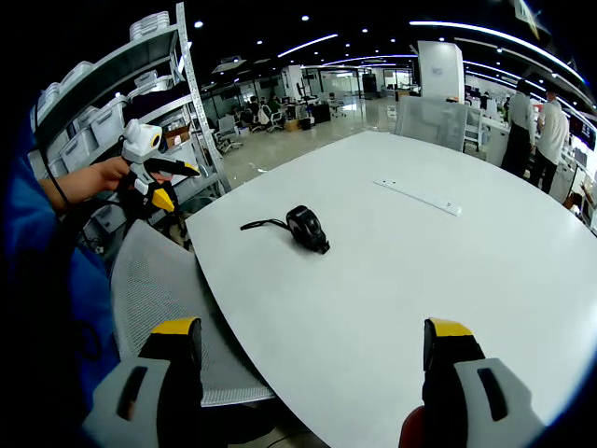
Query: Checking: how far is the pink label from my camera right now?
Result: I can't find the pink label in this picture.
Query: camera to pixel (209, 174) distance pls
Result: approx. 46.6 inches
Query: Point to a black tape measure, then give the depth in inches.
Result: (307, 227), 16.1 inches
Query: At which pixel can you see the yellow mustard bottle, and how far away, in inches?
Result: I don't see the yellow mustard bottle anywhere in the frame.
